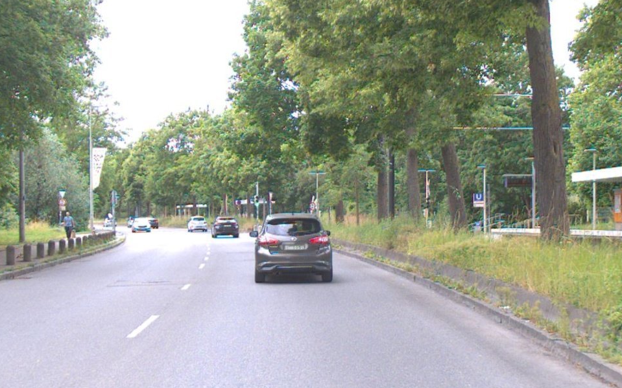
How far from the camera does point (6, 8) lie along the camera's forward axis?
90.6 feet

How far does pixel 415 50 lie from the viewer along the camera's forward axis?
701 inches

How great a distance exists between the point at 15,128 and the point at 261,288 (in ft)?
90.5

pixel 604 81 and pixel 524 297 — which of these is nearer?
pixel 524 297

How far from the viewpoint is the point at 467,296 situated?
17968mm

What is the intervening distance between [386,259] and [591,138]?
3544 cm

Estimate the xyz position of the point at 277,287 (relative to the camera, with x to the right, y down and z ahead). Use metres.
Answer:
(-0.71, 1.92, 22.57)

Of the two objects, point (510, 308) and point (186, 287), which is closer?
point (510, 308)

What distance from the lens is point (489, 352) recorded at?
1173 centimetres

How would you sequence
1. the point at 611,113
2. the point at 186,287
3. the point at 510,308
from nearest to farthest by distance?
the point at 510,308 < the point at 186,287 < the point at 611,113

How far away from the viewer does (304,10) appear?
20.8 metres

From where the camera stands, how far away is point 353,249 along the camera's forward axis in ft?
130

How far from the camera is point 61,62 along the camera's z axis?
36.2 m

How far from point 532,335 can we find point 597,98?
5253cm

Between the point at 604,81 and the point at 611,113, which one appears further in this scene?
the point at 604,81

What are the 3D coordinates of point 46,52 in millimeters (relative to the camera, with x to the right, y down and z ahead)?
(-7945, -4053, 31625)

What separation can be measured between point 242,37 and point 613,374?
5589 centimetres

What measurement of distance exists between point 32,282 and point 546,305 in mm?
15910

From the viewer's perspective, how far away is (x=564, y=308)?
13314 millimetres

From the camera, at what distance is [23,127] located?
132 feet

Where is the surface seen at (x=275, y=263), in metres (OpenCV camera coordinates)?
(-0.76, 1.43, 22.65)

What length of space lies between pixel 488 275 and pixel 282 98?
40.6m

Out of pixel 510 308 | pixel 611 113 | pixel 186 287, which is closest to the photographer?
pixel 510 308
